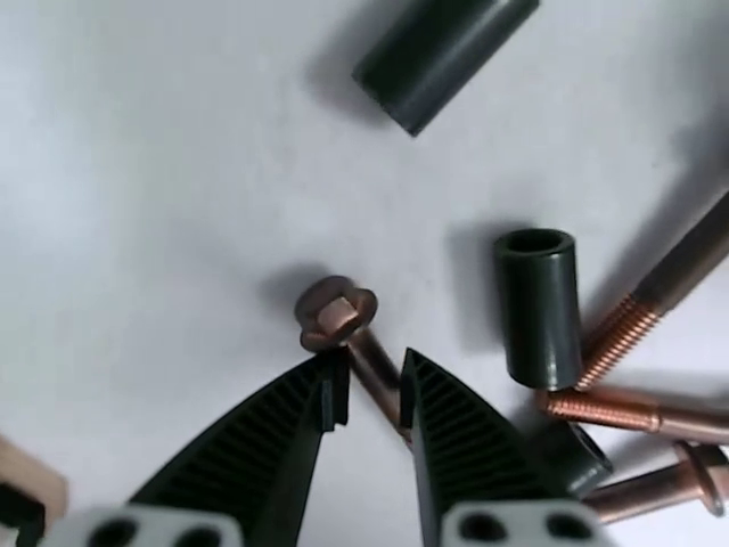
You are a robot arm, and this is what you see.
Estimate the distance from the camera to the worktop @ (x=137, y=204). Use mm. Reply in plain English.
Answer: The camera is 124 millimetres from the worktop @ (x=137, y=204).
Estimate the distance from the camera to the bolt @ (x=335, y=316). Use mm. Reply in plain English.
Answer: The camera is 126 millimetres from the bolt @ (x=335, y=316).
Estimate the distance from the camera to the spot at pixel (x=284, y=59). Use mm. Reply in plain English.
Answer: The camera is 115 millimetres from the spot at pixel (x=284, y=59).
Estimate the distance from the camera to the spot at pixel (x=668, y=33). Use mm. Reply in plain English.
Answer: The camera is 121 millimetres from the spot at pixel (x=668, y=33).
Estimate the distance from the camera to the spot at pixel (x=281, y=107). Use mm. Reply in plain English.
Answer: The camera is 119 millimetres from the spot at pixel (x=281, y=107).
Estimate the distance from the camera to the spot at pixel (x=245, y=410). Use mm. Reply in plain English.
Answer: The camera is 104 millimetres from the spot at pixel (x=245, y=410).
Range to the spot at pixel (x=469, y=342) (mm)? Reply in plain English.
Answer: Close to 146 millimetres.
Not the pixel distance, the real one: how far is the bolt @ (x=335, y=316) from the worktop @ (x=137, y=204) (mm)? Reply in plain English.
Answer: The distance is about 55 millimetres.
